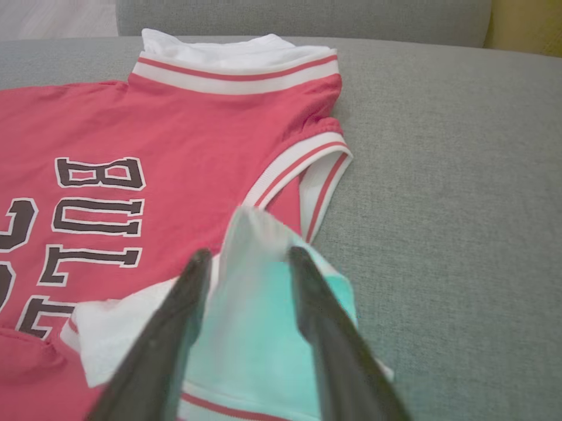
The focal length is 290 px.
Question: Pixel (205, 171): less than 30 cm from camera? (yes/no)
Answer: yes

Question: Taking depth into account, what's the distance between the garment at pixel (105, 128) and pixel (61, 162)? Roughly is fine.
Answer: 4 cm

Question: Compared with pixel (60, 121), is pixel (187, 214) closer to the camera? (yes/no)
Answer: yes

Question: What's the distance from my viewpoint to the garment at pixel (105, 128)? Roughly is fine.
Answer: 21 cm

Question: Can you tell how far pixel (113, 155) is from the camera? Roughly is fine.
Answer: 20 cm

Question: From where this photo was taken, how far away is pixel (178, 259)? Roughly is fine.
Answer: 16 cm

